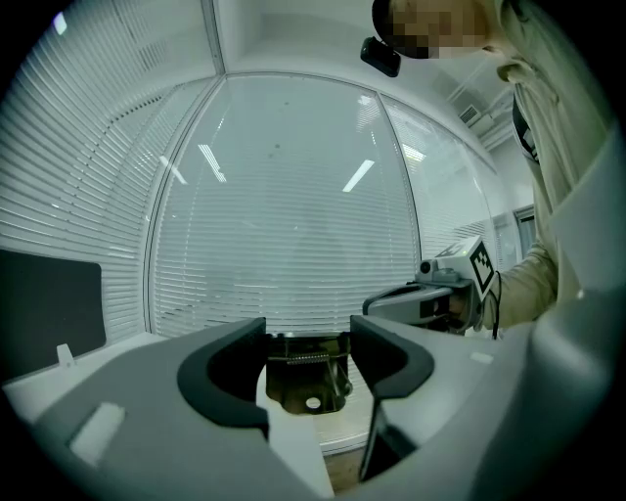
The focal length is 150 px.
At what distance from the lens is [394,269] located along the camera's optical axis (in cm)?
55.8

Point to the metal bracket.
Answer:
[310,381]

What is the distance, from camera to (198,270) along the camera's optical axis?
45.2 cm

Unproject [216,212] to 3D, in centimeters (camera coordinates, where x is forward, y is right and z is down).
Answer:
(49.5, -36.8, -14.2)

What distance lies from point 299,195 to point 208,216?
14.23 inches

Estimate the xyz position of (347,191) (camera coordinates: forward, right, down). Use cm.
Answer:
(58.5, 14.3, -24.6)

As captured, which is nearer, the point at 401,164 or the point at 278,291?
the point at 278,291

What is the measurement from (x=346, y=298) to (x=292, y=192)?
45.0 centimetres

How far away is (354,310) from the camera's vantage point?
50.6cm

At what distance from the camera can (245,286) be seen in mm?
470

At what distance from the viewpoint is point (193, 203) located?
18.98 inches

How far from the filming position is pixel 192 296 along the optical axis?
0.433 m

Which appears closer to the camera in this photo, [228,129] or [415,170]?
[228,129]

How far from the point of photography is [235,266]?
1.564 feet

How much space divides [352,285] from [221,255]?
19.01 inches

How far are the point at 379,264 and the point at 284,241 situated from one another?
373mm

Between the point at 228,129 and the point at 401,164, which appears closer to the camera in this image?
the point at 228,129

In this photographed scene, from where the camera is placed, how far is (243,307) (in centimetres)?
45.6
